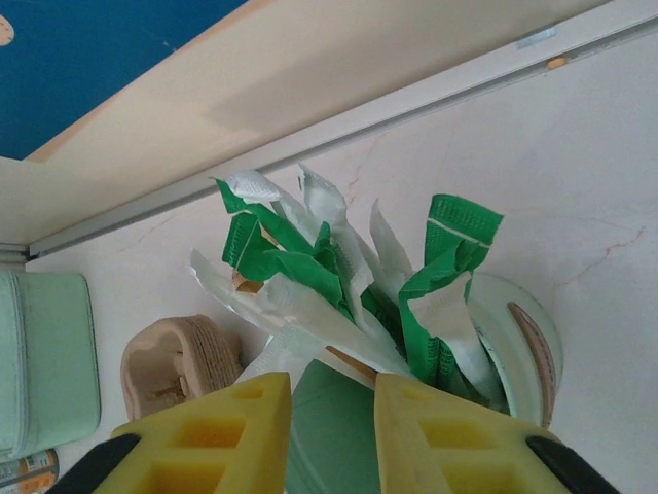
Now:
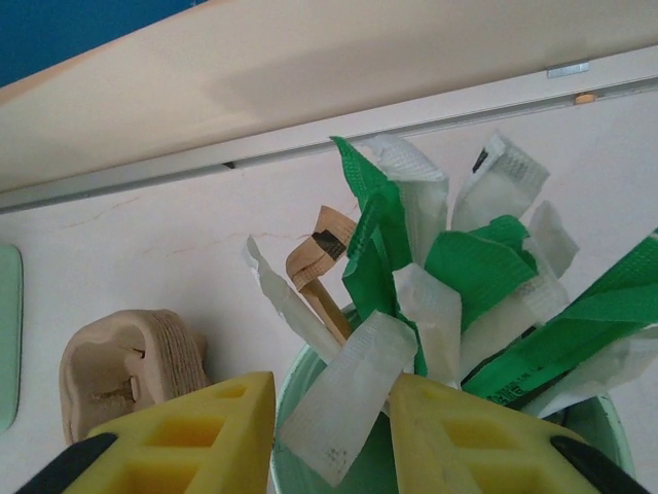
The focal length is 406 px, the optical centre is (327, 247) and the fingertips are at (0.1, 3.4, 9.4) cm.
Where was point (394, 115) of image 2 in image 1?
[380, 109]
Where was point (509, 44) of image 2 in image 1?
[471, 24]
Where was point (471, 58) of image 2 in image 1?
[439, 43]
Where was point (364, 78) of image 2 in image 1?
[345, 80]
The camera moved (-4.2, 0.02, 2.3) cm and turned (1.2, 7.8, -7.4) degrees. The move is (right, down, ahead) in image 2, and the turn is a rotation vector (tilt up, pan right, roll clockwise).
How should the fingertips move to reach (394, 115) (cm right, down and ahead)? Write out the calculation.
Same point in image 1: (380, 109)
Lens distortion: small
Corrected for the turn = (380, 109) rotated by (-1.2, -7.8, 7.4) degrees = (341, 124)
Shift in x = 341 − 394 = -53 px
Pixels from centre = 341 − 327 = 14 px
Depth = (focal length × move right − pixels from centre × move ahead) / shift = (406 × (-4.2) − 14 × 2.3) / (-53) = (-1705.2 − 32.2) / (-53) = -1737.4 / (-53) = 32.8 cm
Right of the camera = (x − centre x) × depth / focal length = (394 − 327) × 32.8 / 406 = 5.4 cm
Down from the camera = (y − centre y) × depth / focal length = (115 − 247) × 32.8 / 406 = -10.7 cm
From the fingertips = (right, down, depth) − fingertips = (5.4, -10.7, 32.8) − (0.1, 3.4, 9.4) = (5.3, -14.1, 23.4) cm
Between the fingers? no
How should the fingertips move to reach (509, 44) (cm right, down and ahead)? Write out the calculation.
Same point in image 1: (471, 24)
Lens distortion: small
Corrected for the turn = (471, 24) rotated by (-1.2, -7.8, 7.4) degrees = (435, 60)
Shift in x = 435 − 509 = -74 px
Pixels from centre = 435 − 327 = 108 px
Depth = (focal length × move right − pixels from centre × move ahead) / shift = (406 × (-4.2) − 108 × 2.3) / (-74) = (-1705.2 − 248.4) / (-74) = -1953.6 / (-74) = 26.4 cm
Right of the camera ≈ 12.1 cm
Down from the camera ≈ -13.3 cm
From the fingertips = (right, down, depth) − fingertips = (12.1, -13.3, 26.4) − (0.1, 3.4, 9.4) = (12.0, -16.7, 17.0) cm
Between the fingers? no
